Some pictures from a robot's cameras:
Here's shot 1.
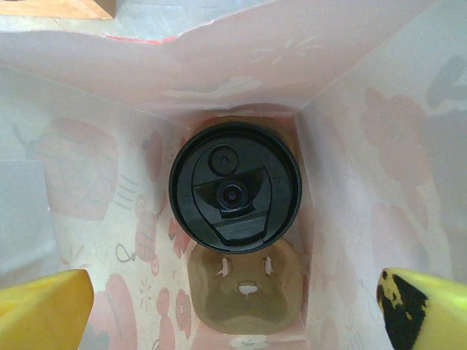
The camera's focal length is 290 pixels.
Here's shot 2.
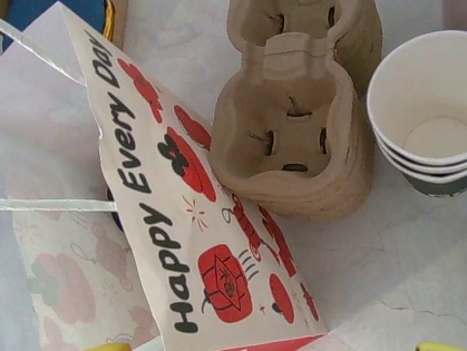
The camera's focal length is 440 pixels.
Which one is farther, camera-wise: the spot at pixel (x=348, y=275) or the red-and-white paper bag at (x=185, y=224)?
the spot at pixel (x=348, y=275)
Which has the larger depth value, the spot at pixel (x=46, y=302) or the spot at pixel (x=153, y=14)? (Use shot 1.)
the spot at pixel (x=153, y=14)
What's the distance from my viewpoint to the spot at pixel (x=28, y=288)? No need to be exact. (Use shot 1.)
about 8cm
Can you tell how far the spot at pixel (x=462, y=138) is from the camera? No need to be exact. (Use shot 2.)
about 35cm
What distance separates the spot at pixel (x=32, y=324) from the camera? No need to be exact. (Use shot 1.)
about 7cm
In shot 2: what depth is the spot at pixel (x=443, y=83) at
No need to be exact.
about 31cm
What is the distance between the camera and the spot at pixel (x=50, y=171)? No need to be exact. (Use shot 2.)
about 36cm
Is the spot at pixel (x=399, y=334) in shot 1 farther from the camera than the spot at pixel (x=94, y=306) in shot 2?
no
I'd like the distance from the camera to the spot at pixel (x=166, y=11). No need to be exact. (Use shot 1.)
about 32cm
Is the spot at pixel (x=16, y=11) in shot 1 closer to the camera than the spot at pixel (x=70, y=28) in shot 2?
no
